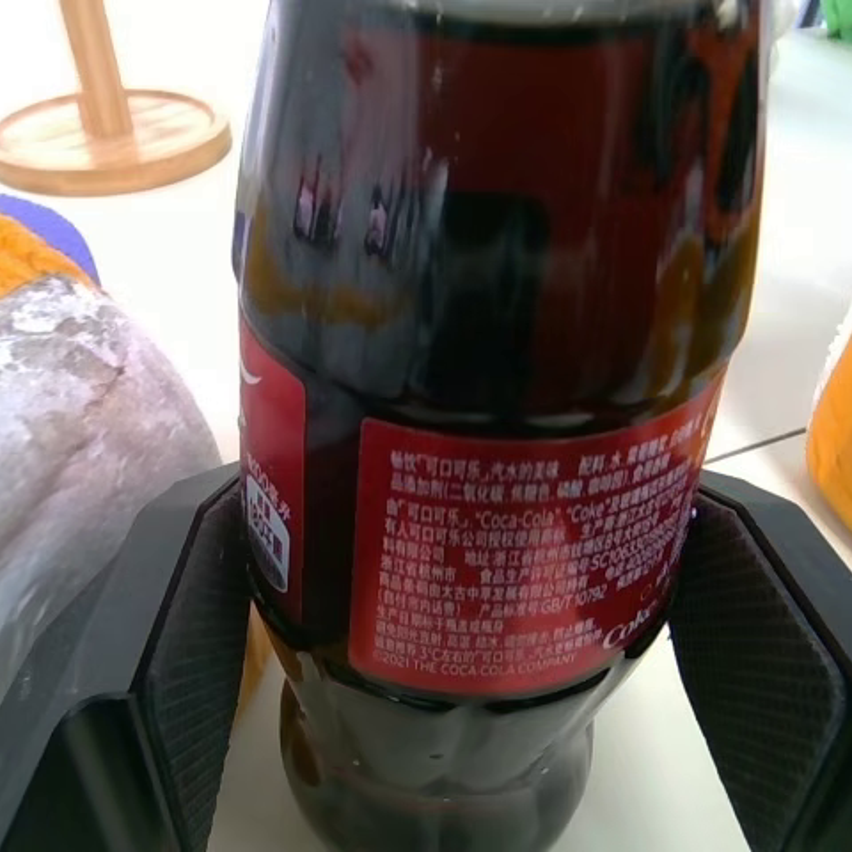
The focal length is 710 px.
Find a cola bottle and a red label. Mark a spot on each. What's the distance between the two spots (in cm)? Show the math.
Cola bottle: pixel (460, 595), depth ≈ 6.2 cm
Red label: pixel (515, 560), depth ≈ 6.1 cm
Difference across the image ≈ 0.6 cm
Depth difference = 6.2 - 6.1 = 0.1 cm
Straight-line distance = sqrt(difference across the image^2 + depth difference^2) = sqrt(0.6^2 + 0.1^2) = 0.6 cm
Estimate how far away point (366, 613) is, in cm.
6.6
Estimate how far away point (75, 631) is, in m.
0.063
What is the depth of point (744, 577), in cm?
7.3
